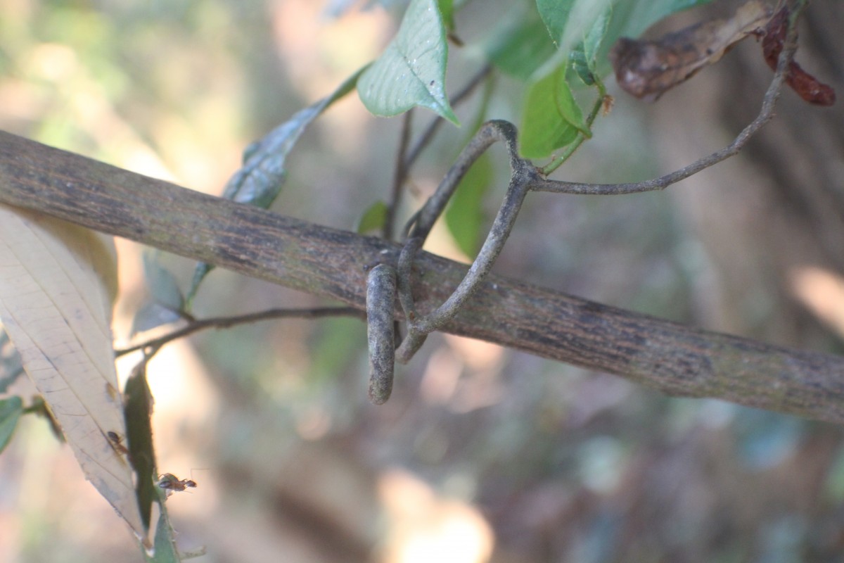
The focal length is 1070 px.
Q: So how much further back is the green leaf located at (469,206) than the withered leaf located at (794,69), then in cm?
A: About 7.5 cm further away.
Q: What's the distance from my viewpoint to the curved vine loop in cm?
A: About 18.2 cm from the camera.
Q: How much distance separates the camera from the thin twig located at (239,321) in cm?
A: 22.7 cm from the camera.
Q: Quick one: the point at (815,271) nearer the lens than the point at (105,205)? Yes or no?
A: No.
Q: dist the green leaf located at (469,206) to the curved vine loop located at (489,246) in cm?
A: roughly 10.0 cm
